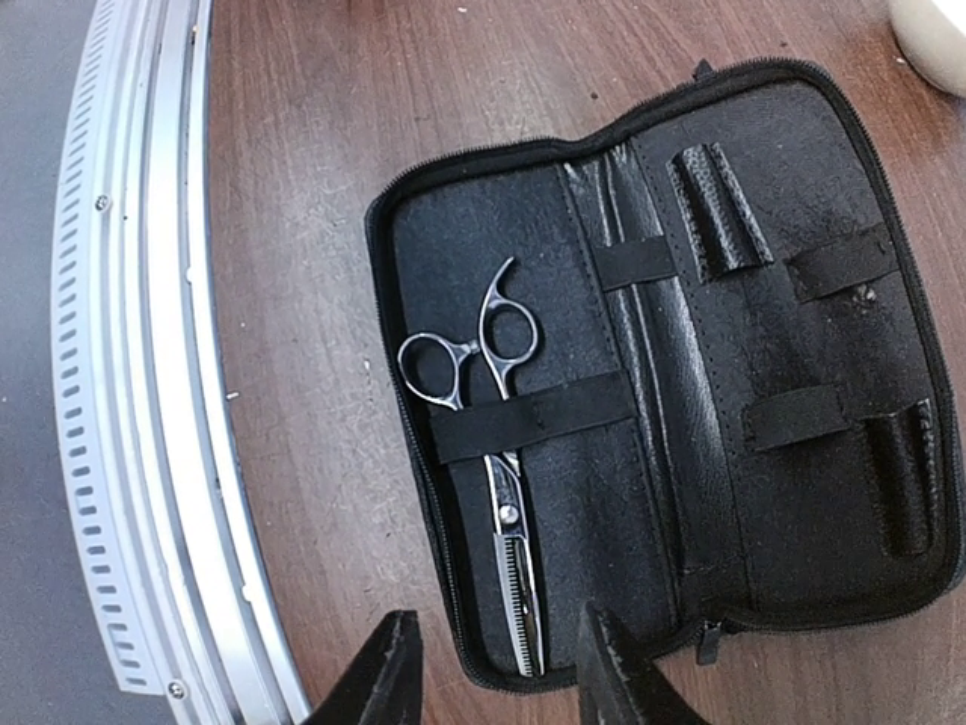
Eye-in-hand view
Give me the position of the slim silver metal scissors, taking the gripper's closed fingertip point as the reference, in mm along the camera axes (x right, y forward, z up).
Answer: (6, 92, -11)
